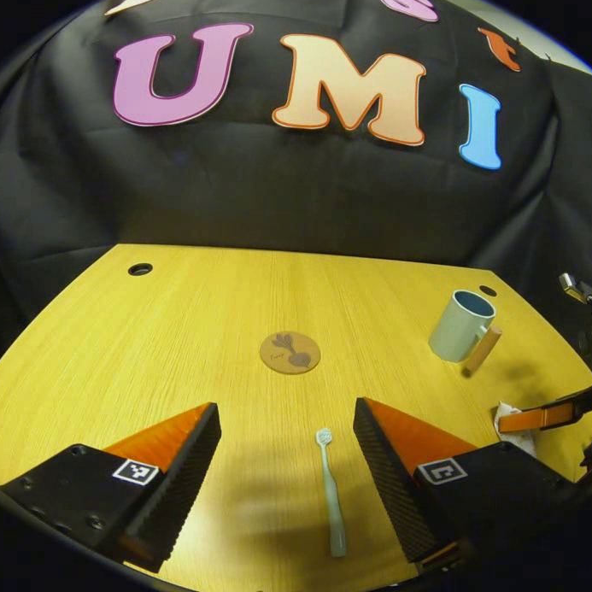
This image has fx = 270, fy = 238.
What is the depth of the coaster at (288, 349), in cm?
36.2
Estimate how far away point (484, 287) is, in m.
0.584
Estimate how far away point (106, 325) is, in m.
0.349
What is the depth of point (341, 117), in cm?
44.6
